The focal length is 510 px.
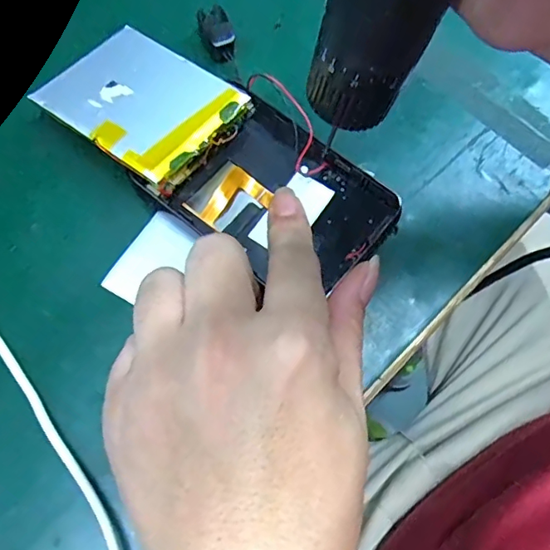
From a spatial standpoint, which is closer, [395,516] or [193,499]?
[193,499]

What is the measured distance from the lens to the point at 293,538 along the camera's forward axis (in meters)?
0.147

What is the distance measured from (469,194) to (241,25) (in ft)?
0.467

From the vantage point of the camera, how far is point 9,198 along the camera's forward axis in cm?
23.2

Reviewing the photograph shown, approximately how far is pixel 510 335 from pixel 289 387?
30.6 centimetres

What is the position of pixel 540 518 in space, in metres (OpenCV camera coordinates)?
(0.120, 0.110, 0.231)

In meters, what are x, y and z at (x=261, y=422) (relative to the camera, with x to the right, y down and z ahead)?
(-0.004, 0.043, 0.148)

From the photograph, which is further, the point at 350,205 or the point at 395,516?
the point at 395,516

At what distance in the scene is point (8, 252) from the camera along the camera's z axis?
223 mm

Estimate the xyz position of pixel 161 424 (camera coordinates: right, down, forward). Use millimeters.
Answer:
(-34, 46, 155)

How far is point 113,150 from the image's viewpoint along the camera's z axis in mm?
217

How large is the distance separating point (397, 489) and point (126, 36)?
318 millimetres

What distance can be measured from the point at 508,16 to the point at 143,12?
20.1 centimetres

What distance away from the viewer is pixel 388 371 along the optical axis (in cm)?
21.5

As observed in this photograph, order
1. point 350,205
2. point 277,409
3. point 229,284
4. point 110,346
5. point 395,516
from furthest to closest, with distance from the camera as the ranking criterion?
point 395,516 → point 350,205 → point 110,346 → point 229,284 → point 277,409

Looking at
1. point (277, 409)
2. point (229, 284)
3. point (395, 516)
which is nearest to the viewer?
point (277, 409)

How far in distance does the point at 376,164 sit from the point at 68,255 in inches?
5.84

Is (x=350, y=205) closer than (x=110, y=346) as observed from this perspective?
No

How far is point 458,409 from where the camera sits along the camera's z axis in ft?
1.278

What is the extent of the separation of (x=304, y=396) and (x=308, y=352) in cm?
1.3

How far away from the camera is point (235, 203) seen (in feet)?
0.759

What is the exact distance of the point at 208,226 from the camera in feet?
0.748

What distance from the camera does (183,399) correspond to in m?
0.152
